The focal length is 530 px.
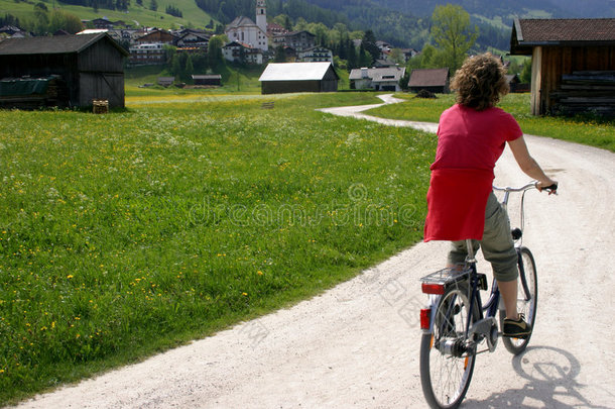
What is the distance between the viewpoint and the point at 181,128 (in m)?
23.8

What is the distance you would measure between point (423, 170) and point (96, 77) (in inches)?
1238

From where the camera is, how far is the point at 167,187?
12172mm

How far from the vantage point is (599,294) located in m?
6.38

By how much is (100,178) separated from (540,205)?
9989 millimetres

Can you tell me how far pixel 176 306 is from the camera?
6.32 meters

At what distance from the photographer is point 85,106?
122ft

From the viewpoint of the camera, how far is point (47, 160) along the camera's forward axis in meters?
14.8

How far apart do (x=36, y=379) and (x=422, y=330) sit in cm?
353

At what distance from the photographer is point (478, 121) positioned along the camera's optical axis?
4.18m

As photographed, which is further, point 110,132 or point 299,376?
point 110,132

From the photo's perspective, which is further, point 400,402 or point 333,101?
point 333,101

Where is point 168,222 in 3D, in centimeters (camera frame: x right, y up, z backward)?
(-255, -33, -977)

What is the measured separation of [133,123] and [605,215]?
22.1 m

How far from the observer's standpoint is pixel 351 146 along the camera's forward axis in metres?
18.5

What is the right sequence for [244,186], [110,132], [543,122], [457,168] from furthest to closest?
1. [543,122]
2. [110,132]
3. [244,186]
4. [457,168]

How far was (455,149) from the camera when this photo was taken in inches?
163

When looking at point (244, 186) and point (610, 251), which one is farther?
point (244, 186)

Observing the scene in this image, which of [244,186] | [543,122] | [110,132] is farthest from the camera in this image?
[543,122]

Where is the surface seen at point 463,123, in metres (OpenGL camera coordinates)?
(1.23, 0.64, -4.19)

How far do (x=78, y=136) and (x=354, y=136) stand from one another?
10.5 m

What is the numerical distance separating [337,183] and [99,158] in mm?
7237

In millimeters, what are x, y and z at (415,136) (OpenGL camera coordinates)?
(4557, 2840, -22328)
